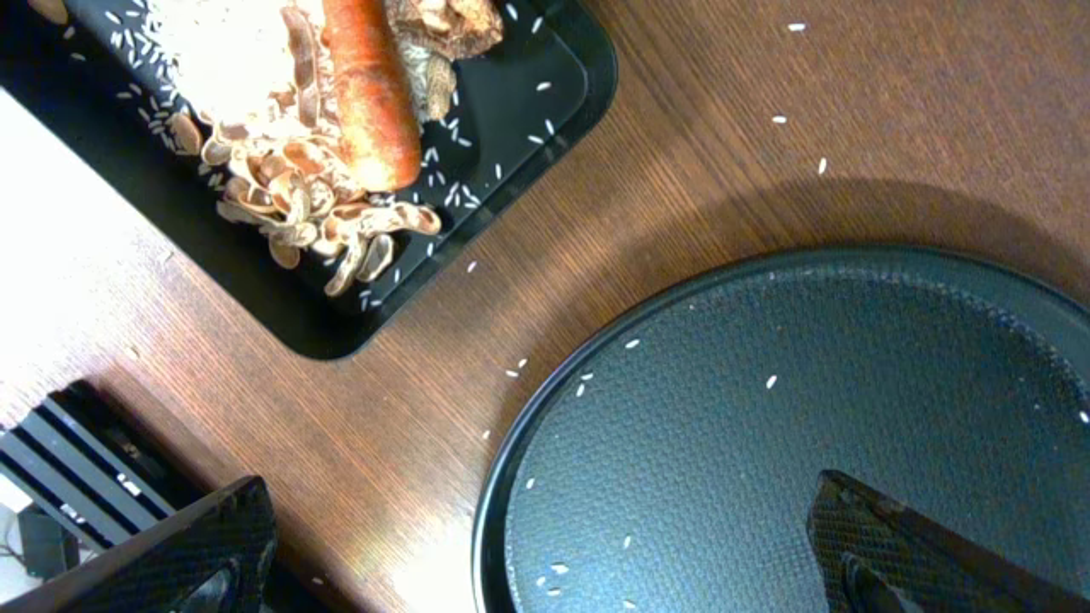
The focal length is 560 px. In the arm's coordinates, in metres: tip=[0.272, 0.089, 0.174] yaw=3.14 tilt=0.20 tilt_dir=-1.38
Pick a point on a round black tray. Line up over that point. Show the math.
Round black tray: at (922, 349)
Spot straight below the gripper: (560, 279)
Error right in the picture ≈ 0.179 m
Error up in the picture ≈ -0.031 m
Picture right, in the arm's axes = (cos(yaw), sin(yaw)) = (cos(3.14), sin(3.14)) = (-1.000, 0.002)
Picture up, in the arm's axes = (-sin(yaw), cos(yaw)) = (-0.002, -1.000)
Move = error right × picture right + error up × picture up = 0.179 × (-1.000, 0.002) + (-0.031) × (-0.002, -1.000) = (-0.179, 0.031) m
New position = tip + move = (0.272, 0.089) + (-0.179, 0.031) = (0.093, 0.120) m
Distance to move = √((-0.179)² + 0.031²) = 0.182 m
Already lined up (within 0.02 m)? 0.182 ≥ 0.02, so no
